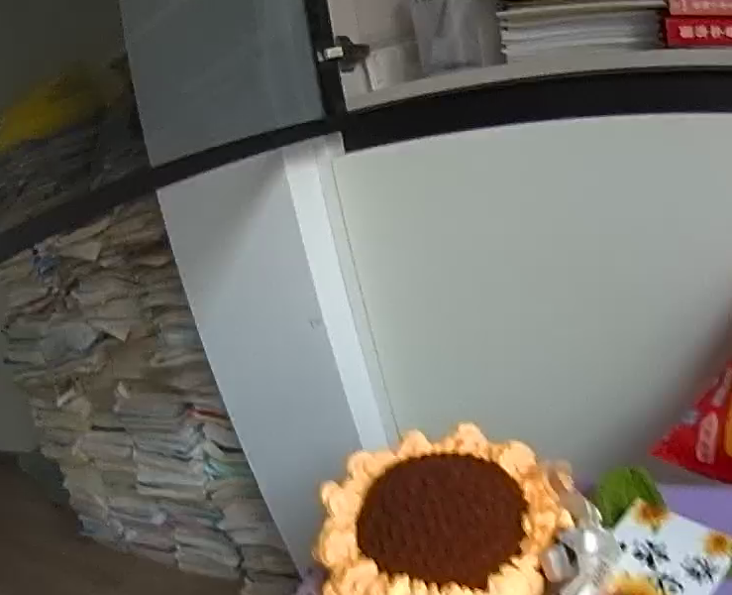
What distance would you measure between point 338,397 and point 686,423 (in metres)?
0.440

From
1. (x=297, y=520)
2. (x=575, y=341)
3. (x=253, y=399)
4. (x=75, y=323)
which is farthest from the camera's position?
(x=75, y=323)

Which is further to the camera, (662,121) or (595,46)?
(595,46)

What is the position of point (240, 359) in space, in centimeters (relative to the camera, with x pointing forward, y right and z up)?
(86.2, -18.0, -8.0)

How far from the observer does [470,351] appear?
754 mm

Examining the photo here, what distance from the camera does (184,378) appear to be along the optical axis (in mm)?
1083

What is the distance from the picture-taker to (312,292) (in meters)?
0.755

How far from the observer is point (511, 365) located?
733 mm

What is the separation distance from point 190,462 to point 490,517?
2.989 ft

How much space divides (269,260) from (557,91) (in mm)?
390

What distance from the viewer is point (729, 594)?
1.089ft

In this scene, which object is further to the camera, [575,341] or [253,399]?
[253,399]

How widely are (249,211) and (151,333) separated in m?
0.447

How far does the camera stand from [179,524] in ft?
4.290

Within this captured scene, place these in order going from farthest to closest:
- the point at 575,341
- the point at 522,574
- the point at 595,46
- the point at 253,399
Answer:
the point at 253,399 → the point at 575,341 → the point at 595,46 → the point at 522,574

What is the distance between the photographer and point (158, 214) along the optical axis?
953mm

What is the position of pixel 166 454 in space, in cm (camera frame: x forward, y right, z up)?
(121.7, -43.0, -29.9)

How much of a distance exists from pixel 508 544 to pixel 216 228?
0.563 metres

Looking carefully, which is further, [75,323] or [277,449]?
[75,323]

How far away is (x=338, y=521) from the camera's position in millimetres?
464

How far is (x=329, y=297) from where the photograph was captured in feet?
2.536

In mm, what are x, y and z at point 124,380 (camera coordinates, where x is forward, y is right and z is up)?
(1202, -508, -138)

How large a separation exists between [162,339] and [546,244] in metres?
0.704
